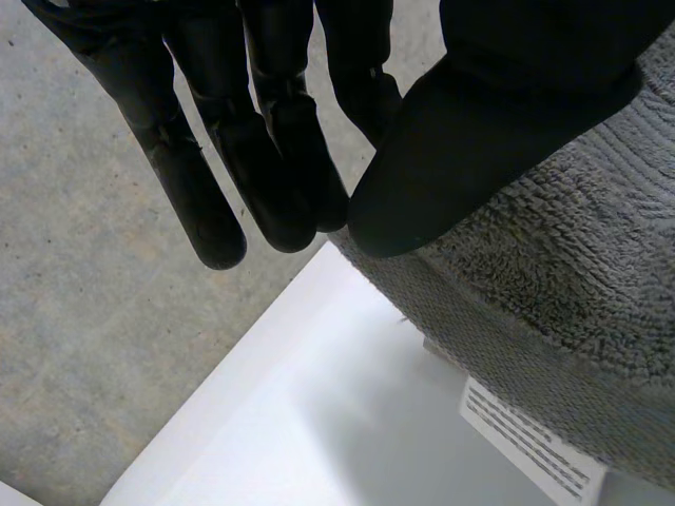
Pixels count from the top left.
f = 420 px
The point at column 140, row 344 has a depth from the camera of 450 mm.
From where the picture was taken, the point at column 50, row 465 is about 423 mm away.
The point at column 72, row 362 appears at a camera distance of 427 mm.
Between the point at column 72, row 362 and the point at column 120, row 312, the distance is 68 mm.
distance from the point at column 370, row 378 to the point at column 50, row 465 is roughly 406 mm
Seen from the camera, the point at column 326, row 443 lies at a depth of 200 mm.
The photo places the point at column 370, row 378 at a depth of 214 mm.
